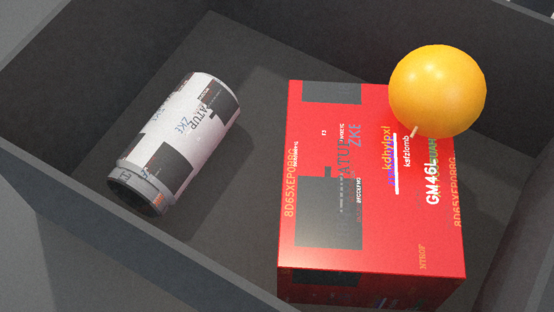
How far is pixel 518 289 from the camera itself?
38.3cm

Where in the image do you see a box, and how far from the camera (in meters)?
(365, 204), 0.449 meters

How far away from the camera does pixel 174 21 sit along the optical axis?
0.61 meters

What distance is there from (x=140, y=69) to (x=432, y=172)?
314 mm

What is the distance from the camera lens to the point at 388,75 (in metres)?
0.60

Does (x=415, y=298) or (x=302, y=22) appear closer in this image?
(x=415, y=298)

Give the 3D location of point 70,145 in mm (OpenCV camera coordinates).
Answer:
(-194, -10, 550)

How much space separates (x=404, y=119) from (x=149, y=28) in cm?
27.8

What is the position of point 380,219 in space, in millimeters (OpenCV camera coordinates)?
(79, 48, 443)

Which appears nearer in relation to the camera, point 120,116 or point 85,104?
point 85,104

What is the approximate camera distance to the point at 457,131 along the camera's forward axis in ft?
1.44

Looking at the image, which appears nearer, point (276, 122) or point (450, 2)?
point (450, 2)

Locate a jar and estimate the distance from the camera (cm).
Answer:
[174,144], 51.7 cm

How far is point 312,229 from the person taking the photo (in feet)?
1.44

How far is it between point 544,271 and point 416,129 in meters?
0.14

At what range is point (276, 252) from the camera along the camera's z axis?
53.5cm

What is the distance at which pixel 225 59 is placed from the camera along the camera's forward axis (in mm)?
641

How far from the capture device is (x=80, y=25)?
48.3 centimetres
